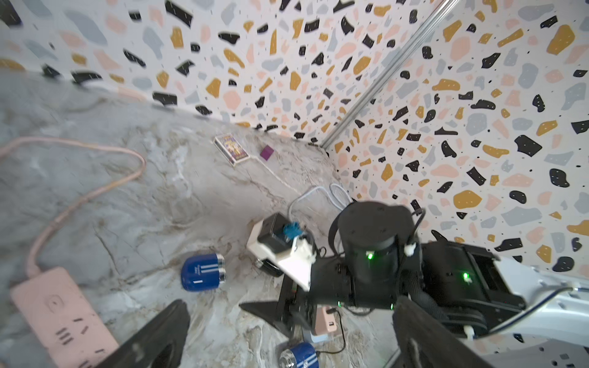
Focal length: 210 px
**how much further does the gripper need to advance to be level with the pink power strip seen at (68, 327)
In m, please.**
0.078

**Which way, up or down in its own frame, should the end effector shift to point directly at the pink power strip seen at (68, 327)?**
down

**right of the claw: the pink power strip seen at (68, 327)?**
No

